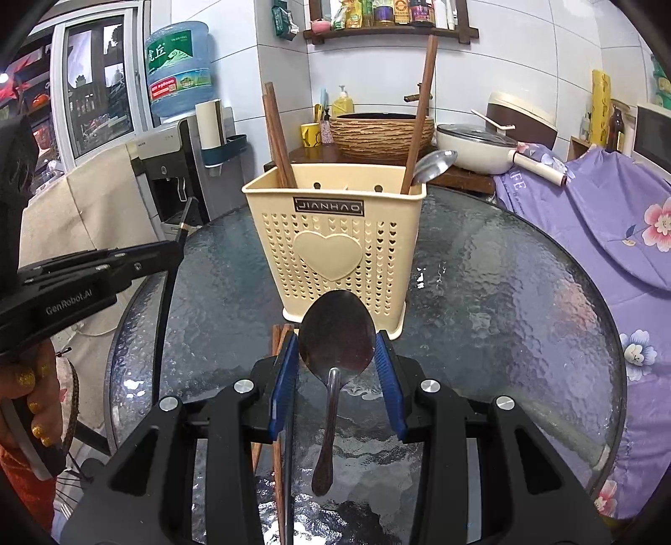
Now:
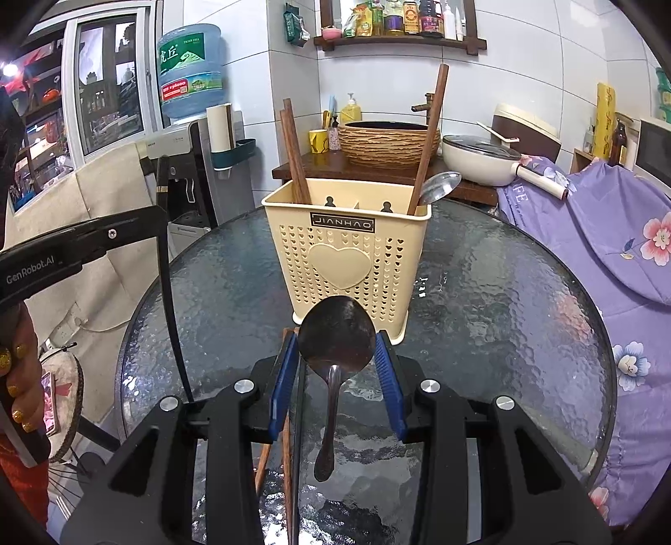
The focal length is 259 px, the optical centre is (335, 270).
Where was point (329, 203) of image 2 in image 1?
[316, 189]
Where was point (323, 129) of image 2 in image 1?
[315, 123]
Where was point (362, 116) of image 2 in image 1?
[355, 108]
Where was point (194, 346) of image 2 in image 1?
[181, 347]
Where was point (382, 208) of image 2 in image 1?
[372, 191]
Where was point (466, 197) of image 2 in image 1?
[462, 186]
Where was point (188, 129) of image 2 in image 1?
[178, 126]
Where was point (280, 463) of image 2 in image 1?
[271, 471]
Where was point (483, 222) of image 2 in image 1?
[481, 210]
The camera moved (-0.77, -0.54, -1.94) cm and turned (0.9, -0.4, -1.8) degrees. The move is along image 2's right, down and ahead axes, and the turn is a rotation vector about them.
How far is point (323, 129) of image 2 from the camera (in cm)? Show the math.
Same point in image 1: (315, 123)
Lens distortion: too large to triangulate
Estimated depth ≈ 108.5 cm
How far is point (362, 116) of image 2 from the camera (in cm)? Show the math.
Same point in image 1: (355, 108)
Lens distortion: too large to triangulate
Estimated depth ≈ 107.1 cm
